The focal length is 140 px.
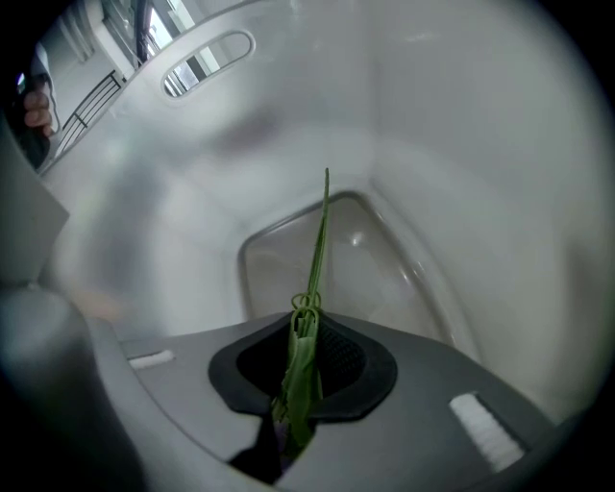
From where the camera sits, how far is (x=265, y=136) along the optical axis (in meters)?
0.258

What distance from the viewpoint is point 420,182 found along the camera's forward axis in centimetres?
25.5

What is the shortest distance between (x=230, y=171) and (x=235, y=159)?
0.110 feet

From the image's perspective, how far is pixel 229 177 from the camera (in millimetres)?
297

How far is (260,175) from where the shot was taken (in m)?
0.328

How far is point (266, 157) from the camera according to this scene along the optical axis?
296 millimetres

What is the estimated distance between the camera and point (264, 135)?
0.254 m

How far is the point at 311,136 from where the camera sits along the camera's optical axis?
291mm

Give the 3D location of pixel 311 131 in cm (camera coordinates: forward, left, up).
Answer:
(27.8, -0.5, 24.9)

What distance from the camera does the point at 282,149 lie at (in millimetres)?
295

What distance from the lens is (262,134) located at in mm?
251

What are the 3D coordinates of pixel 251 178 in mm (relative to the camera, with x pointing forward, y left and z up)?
(324, 142, 157)

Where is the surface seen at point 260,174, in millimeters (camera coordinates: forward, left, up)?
(326, 119, 166)
